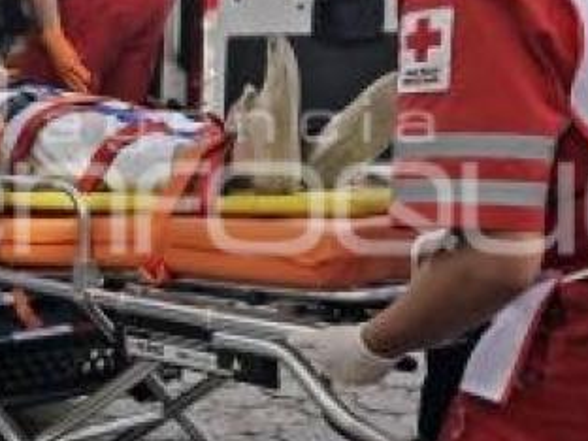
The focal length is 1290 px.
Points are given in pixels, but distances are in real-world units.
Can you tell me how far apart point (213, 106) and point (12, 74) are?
2.12 feet

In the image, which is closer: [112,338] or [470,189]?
[470,189]

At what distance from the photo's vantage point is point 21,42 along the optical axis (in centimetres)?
446

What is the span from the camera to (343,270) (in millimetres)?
2144

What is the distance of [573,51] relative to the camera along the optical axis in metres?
1.64

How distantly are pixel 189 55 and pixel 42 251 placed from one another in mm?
1752

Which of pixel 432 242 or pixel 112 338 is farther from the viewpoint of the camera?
pixel 112 338

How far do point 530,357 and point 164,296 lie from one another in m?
0.76

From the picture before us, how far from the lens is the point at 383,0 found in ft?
11.2

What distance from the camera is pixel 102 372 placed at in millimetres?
3492

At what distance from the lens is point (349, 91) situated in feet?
11.6

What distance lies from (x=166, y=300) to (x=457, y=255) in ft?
2.48

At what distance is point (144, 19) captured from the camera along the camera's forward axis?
408cm

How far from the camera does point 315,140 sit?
96.0 inches

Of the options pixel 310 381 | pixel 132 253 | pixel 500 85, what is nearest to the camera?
pixel 500 85

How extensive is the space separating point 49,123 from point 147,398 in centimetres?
129

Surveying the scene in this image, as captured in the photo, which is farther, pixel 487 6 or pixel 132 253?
pixel 132 253

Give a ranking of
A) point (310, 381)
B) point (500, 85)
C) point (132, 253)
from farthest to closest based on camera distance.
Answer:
point (132, 253), point (310, 381), point (500, 85)

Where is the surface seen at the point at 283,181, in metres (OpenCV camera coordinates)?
(-0.02, -0.07, 2.31)

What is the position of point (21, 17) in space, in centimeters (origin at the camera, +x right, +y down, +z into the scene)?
(-112, -84, 522)

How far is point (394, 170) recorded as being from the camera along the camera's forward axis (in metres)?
1.72

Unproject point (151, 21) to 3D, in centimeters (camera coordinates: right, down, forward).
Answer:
(-45, -64, 410)

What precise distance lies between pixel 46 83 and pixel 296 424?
1.41m
